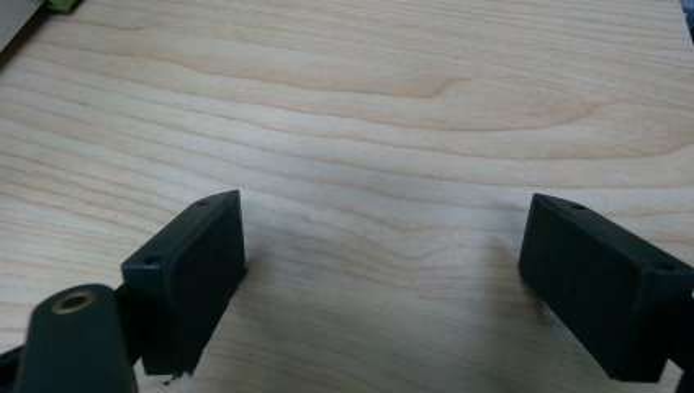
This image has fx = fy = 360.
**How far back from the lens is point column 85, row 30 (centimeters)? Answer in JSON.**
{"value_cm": 15.0}

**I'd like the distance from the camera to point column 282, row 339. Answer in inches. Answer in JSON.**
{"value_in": 3.6}

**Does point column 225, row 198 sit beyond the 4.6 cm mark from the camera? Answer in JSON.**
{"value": true}

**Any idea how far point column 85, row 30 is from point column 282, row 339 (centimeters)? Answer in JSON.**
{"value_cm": 15.5}

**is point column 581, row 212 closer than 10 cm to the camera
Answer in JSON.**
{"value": true}

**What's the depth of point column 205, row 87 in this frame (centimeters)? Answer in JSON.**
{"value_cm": 13.4}

